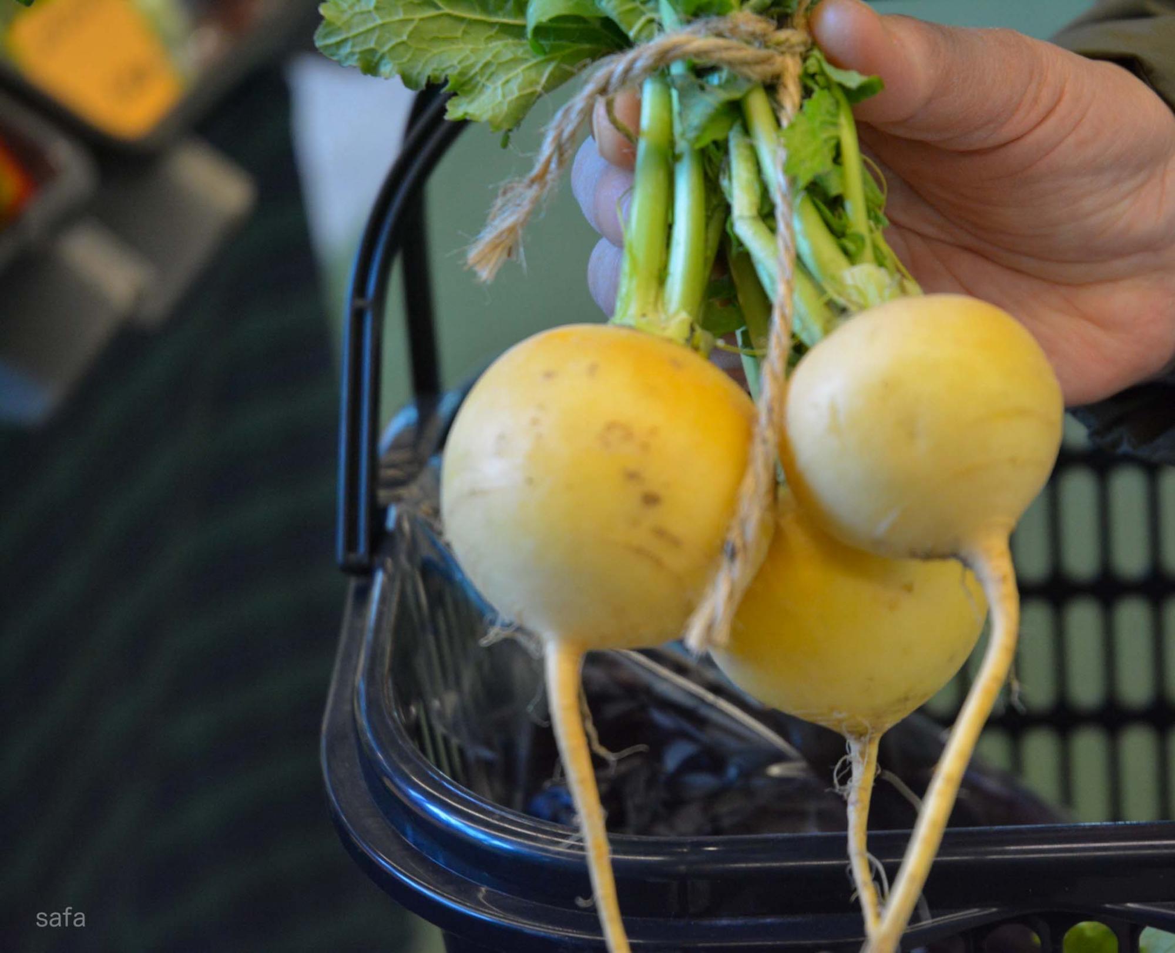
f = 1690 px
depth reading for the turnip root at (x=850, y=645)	331 mm
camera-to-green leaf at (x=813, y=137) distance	333 mm
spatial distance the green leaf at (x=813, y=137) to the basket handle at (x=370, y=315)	181 mm
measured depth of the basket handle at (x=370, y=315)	478 mm
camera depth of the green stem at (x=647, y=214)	351 mm
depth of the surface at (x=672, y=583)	312 mm
